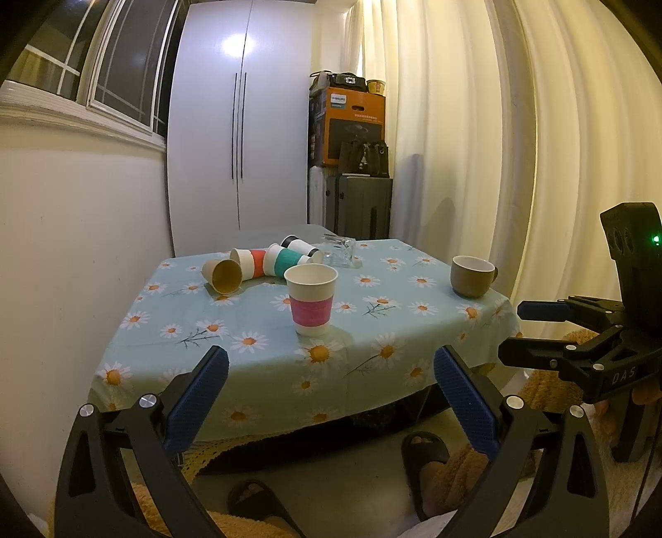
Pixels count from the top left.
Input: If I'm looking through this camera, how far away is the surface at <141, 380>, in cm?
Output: The camera is separated from the surface at <141, 380> by 24.9 cm.
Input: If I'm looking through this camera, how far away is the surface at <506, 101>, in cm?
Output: The camera is separated from the surface at <506, 101> by 62.0 cm.
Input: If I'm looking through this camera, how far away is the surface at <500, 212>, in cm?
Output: The camera is separated from the surface at <500, 212> by 81.1 cm.
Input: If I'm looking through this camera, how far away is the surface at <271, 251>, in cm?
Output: The camera is separated from the surface at <271, 251> by 53.1 cm.
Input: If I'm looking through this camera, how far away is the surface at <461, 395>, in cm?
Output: The camera is separated from the surface at <461, 395> by 8.3 cm.
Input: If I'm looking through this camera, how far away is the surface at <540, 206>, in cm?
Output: The camera is separated from the surface at <540, 206> by 68.3 cm.
